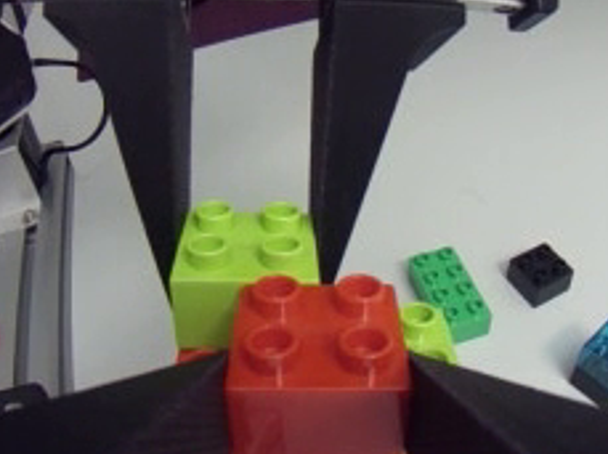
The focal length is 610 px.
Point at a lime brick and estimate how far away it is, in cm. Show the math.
Pixel: (240, 248)
Endpoints: (171, 273), (317, 273)
Size in pixels = 317 - 171 = 146 px
Actual size ~ 3.1 cm
Depth = focal length * actual size / size in pixels = 610 * 3.1 / 146 = 13.0 cm
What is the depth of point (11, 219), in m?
0.420
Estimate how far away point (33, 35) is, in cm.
84.9
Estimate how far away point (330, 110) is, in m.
0.134
